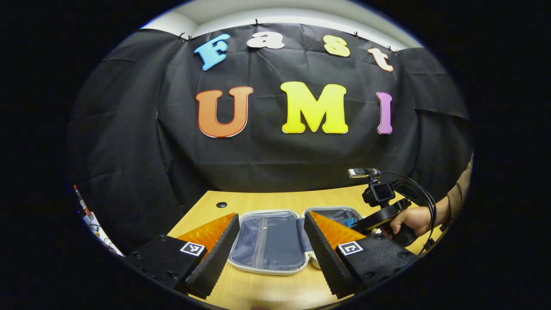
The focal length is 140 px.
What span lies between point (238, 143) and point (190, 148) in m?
0.264

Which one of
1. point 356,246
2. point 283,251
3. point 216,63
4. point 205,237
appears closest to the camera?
point 356,246

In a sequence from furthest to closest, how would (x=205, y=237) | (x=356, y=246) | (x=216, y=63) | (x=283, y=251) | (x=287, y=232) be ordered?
(x=216, y=63)
(x=287, y=232)
(x=283, y=251)
(x=205, y=237)
(x=356, y=246)

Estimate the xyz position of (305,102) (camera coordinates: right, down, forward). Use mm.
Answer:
(141, -280, 564)

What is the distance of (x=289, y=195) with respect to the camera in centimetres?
62.6

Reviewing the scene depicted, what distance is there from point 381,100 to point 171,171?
4.161 feet

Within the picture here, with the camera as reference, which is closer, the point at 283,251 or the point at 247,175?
the point at 283,251

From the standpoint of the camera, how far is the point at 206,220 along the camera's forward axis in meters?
0.405

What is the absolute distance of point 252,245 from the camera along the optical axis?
28.4 cm

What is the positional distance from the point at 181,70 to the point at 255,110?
56.4cm

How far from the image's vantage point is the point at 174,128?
552mm

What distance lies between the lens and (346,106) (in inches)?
22.09

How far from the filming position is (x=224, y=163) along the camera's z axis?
62.3cm

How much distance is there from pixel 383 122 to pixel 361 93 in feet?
0.722

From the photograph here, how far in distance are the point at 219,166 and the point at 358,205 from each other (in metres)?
0.676

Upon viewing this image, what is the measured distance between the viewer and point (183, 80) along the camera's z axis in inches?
20.06

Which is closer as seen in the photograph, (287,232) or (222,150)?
(287,232)

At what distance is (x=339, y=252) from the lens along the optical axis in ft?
0.200

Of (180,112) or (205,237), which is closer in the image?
(205,237)

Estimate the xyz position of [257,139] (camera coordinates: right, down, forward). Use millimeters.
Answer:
(-79, -89, 605)

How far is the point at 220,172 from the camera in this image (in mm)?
631

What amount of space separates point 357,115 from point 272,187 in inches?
23.40

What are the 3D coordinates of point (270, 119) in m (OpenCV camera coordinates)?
(-0.017, -0.191, 0.589)
